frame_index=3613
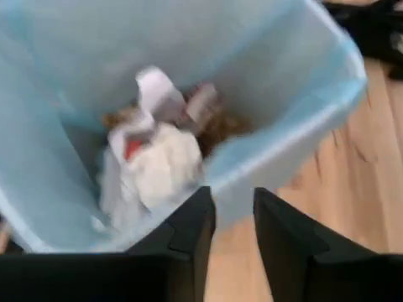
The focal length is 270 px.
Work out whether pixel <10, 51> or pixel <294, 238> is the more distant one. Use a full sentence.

Of the pair pixel <10, 51> and pixel <294, 238>, the one farther out is pixel <10, 51>.

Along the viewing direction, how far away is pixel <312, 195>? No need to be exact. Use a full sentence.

From where the picture was taken, pixel <312, 195> is about 427 mm away.

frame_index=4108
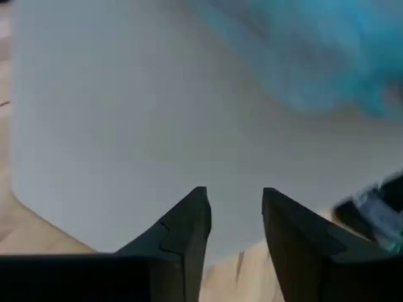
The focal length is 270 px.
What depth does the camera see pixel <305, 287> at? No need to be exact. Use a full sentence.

From the lens, pixel <305, 287> is about 67 mm away.

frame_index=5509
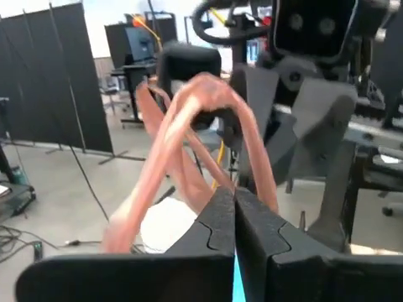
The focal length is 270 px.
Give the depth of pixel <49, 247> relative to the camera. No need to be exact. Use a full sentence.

Pixel <49, 247> appears at a camera distance of 2008 mm.

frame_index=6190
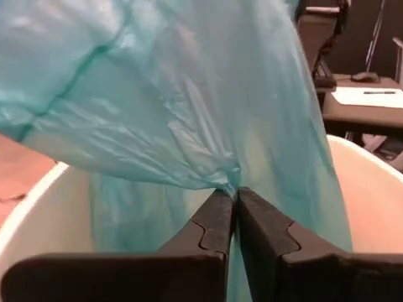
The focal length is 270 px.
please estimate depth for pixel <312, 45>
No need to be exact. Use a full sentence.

In camera coordinates, pixel <312, 45> has a depth of 493 mm.

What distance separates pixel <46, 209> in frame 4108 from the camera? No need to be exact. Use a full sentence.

Pixel <46, 209> in frame 4108 is at a depth of 213 mm.

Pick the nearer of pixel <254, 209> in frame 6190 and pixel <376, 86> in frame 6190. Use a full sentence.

Comparing how far pixel <254, 209> in frame 6190 and pixel <376, 86> in frame 6190 are from the camera, the nearer is pixel <254, 209> in frame 6190.

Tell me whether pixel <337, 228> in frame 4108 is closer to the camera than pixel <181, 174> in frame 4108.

yes

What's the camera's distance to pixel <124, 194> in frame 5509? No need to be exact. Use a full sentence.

Seen from the camera, pixel <124, 194> in frame 5509 lies at a depth of 2578 mm.

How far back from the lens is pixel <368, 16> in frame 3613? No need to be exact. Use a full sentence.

The distance from the camera to pixel <368, 16> in frame 3613 is 512 mm.

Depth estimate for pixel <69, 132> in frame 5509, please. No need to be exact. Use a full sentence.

The scene depth at pixel <69, 132> in frame 5509 is 3672 mm.

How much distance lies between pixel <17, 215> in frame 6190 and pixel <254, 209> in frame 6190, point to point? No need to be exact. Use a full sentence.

Between pixel <17, 215> in frame 6190 and pixel <254, 209> in frame 6190, the distance is 127 mm.

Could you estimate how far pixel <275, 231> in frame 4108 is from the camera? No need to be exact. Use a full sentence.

The range from the camera to pixel <275, 231> in frame 4108 is 87 mm.

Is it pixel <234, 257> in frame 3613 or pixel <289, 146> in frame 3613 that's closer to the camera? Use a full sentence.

Of pixel <234, 257> in frame 3613 and pixel <289, 146> in frame 3613, nearest the camera position is pixel <289, 146> in frame 3613.

